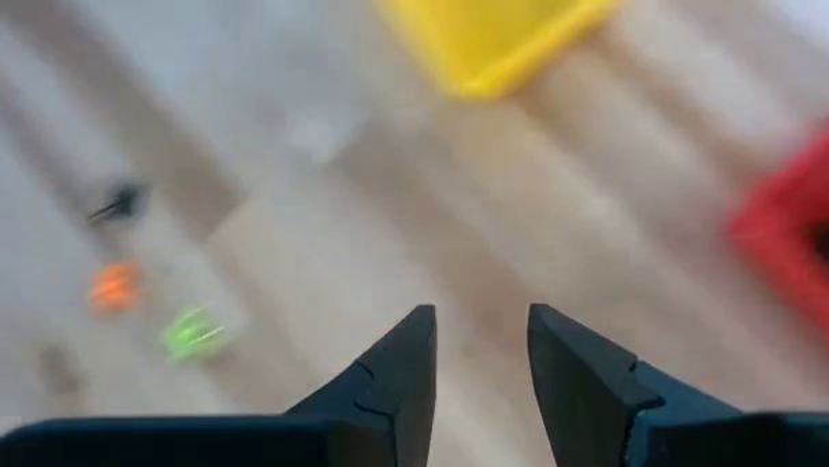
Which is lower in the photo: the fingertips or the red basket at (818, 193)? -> The fingertips are lower in the photo.
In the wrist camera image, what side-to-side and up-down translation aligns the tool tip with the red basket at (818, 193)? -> Needs 15.9 cm right and 0.8 cm up to point at the red basket.
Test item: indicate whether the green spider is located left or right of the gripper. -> My answer: left.
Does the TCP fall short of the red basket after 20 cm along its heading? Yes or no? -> no
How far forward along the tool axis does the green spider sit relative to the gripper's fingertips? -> Close to 11.4 cm.
